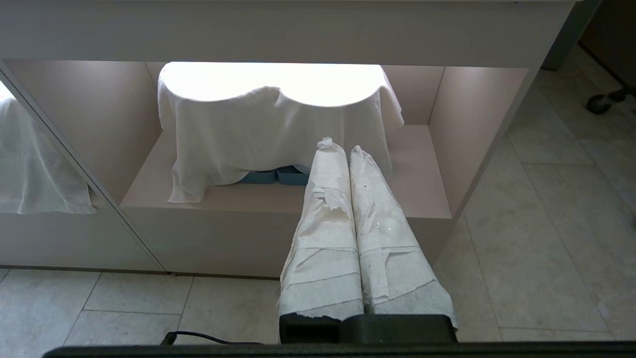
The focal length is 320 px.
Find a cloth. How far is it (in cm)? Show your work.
Location: (248, 113)
Edge pixels: (175, 133), (400, 107)
Apparent size = sqrt((400 - 175)^2 + (133 - 107)^2) = 226 px
Physical size ≈ 51.6 cm
Depth = focal length * physical size / apparent size = 320 * 51.6 / 226 = 73.1 cm
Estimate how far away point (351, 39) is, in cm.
44.2
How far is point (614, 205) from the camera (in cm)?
129.2
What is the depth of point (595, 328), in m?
0.99
